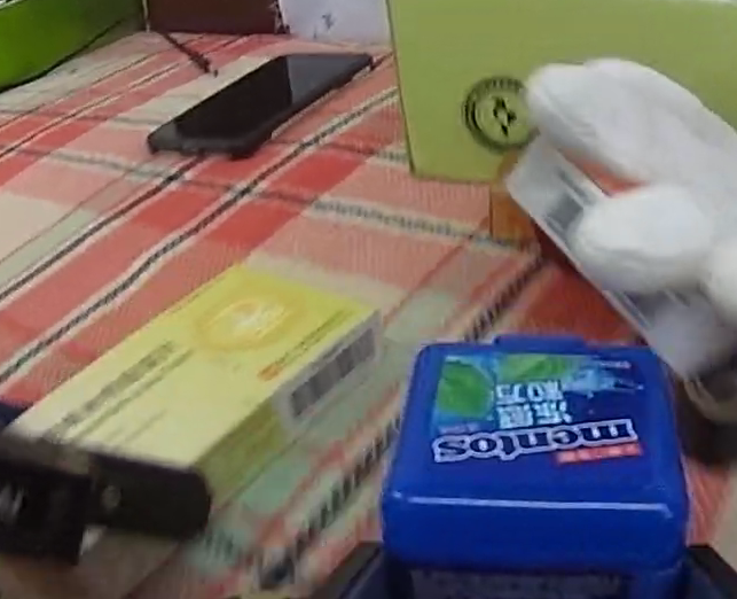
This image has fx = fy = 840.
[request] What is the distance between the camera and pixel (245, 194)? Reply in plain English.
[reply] Measured from the camera, pixel (245, 194) is 393 mm away.
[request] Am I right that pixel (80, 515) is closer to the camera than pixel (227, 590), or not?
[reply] yep
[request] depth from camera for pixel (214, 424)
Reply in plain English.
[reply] The estimated depth of pixel (214, 424) from the camera is 221 mm.
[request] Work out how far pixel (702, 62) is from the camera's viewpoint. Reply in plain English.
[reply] The distance from the camera to pixel (702, 62) is 286 mm.
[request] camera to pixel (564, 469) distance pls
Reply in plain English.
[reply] From the viewpoint of this photo, pixel (564, 469) is 113 mm away.
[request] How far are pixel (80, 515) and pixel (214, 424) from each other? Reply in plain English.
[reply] The actual distance between pixel (80, 515) and pixel (214, 424) is close to 80 mm.
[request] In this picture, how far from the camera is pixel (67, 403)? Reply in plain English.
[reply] The camera depth at pixel (67, 403) is 232 mm.
